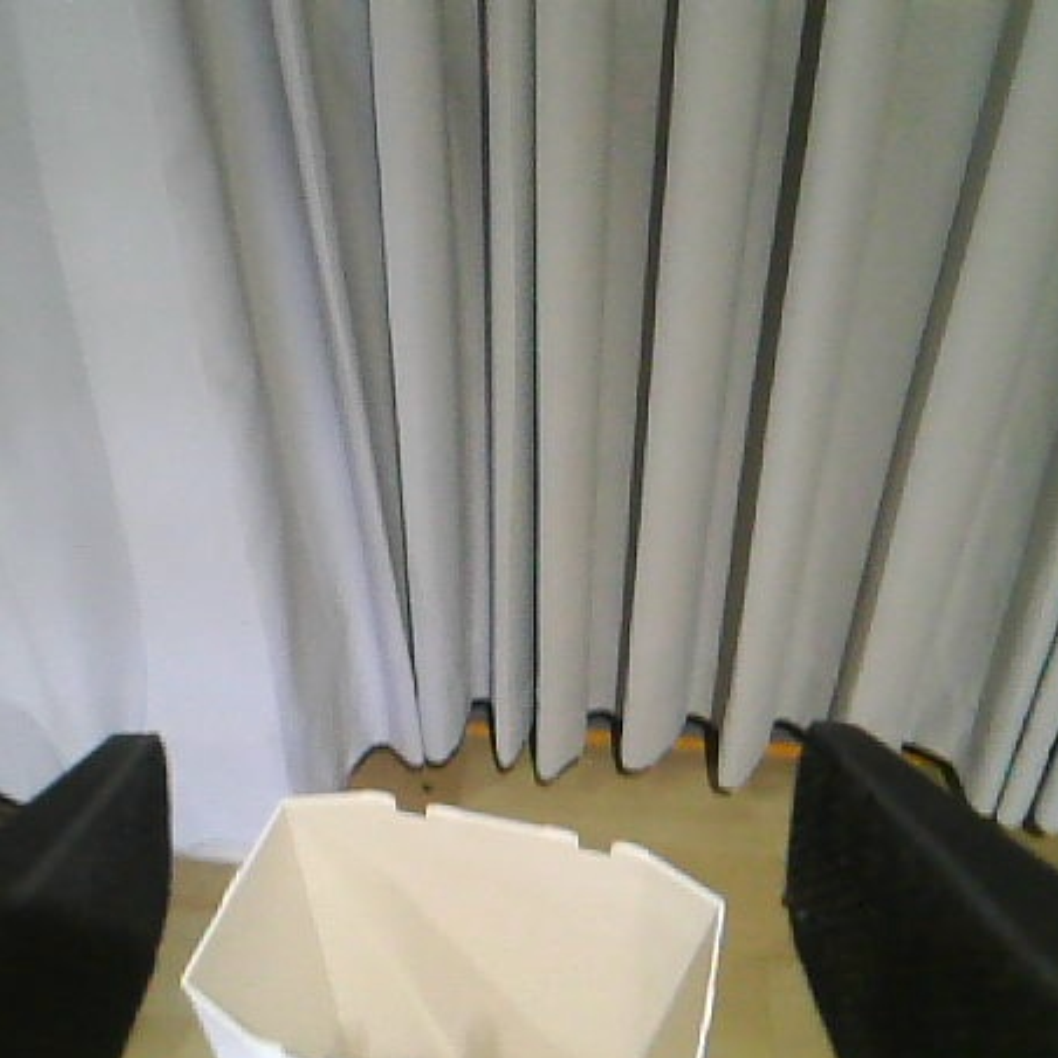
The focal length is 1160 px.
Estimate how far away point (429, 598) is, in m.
1.245
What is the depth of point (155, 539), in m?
1.089
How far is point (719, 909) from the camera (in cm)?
74.3
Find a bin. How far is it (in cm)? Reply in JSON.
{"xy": [464, 960], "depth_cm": 88.4}
